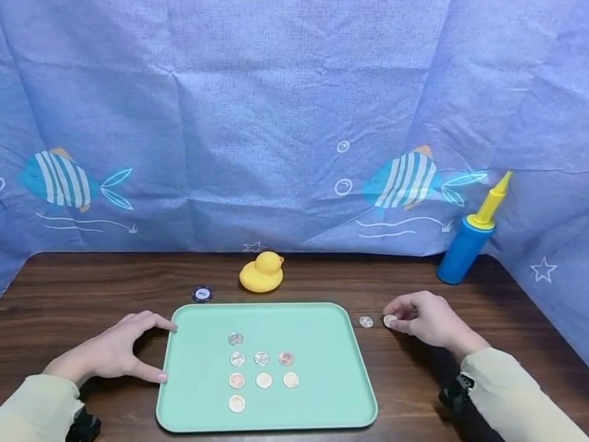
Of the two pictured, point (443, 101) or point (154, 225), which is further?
point (154, 225)

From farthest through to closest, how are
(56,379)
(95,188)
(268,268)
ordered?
1. (268,268)
2. (95,188)
3. (56,379)

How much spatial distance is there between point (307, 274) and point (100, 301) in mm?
398

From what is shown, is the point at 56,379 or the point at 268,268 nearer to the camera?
the point at 56,379

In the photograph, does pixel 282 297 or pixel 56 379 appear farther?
pixel 282 297

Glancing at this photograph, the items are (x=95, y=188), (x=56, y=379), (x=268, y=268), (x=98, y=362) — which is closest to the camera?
(x=56, y=379)

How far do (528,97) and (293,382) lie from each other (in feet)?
1.874

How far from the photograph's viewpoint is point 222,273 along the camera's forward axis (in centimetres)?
72.3

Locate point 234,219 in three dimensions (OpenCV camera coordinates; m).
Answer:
(-0.116, -0.002, 0.679)

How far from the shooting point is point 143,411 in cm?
49.2

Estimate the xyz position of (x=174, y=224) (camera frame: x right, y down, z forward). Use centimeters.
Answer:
(-23.6, 0.8, 69.0)

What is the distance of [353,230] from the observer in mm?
734

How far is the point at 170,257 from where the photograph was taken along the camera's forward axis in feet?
2.467

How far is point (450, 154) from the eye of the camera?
0.669m

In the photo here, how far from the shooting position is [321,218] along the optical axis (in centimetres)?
68.9

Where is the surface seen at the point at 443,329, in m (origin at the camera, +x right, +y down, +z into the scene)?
(0.209, 0.172, 0.556)

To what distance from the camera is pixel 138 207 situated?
641 mm

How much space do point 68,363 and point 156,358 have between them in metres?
0.133

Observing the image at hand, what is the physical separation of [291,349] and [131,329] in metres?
0.253

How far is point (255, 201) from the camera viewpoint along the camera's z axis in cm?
64.7

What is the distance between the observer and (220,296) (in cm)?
67.2

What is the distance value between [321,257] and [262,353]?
29.9 centimetres

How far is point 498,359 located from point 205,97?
55.0 cm
